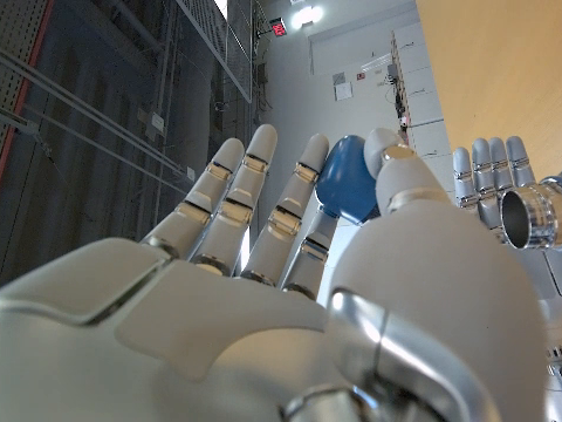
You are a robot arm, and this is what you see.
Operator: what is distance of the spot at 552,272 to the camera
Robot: It's 10.1 in away.
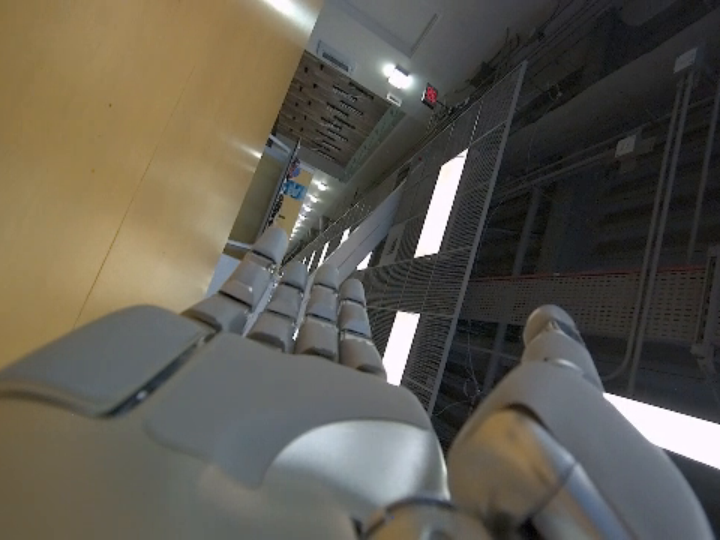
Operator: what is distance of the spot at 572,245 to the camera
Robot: It's 101.4 in away.
